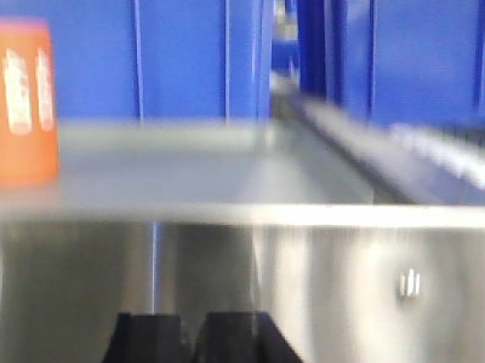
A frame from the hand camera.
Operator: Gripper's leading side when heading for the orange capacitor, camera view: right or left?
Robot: Left
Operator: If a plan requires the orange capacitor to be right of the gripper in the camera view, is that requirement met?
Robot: No
